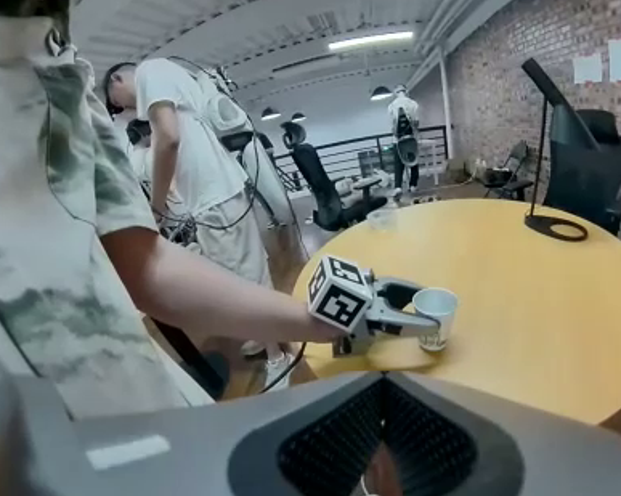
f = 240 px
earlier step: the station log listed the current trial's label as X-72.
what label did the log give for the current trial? the trial's label was X-72.
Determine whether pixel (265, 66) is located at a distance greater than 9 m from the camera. No.
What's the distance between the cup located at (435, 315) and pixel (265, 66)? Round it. About 4.93 m.
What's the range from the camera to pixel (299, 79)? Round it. Roughly 4.34 m.
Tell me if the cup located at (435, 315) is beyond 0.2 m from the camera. Yes.
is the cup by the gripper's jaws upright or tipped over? it's standing upright.
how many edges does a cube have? a cube has 12 edges.
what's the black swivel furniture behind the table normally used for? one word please sitting
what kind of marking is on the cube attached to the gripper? it has black and white square marker patterns on its faces.
